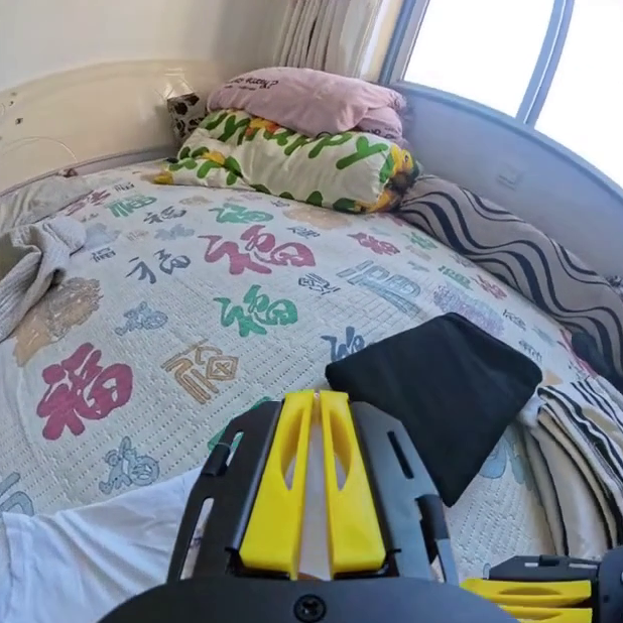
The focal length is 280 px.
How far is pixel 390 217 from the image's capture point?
104.3cm

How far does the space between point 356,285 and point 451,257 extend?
0.515m

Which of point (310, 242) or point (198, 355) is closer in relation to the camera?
point (198, 355)

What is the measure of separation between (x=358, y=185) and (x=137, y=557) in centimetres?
99.6

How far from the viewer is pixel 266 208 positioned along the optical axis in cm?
83.1

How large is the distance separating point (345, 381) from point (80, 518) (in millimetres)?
303

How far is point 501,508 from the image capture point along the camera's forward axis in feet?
0.757

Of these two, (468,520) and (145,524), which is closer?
(145,524)

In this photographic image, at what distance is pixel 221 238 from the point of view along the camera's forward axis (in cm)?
59.9

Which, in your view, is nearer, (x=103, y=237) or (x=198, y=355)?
(x=198, y=355)

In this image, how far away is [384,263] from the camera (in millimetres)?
654

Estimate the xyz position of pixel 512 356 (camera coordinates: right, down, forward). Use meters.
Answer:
(0.312, 0.052, 0.371)

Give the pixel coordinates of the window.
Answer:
[535, 85]

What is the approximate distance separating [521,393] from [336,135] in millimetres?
1011

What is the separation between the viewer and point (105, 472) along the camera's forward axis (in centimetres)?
19.7

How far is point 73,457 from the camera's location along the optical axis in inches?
7.82

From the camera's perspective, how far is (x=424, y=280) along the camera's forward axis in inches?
25.13

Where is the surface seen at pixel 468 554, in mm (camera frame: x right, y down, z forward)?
(163, 233, 184)
